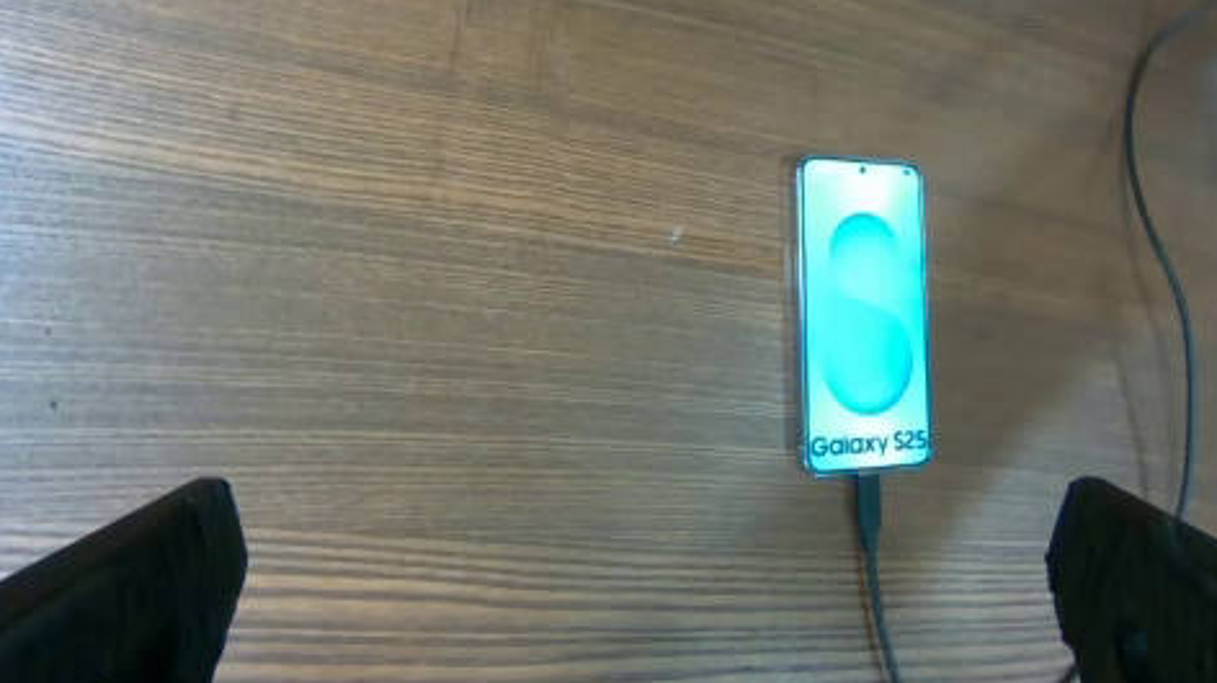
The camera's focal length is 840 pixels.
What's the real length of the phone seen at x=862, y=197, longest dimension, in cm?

14.5

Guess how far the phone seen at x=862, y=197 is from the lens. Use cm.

39.8

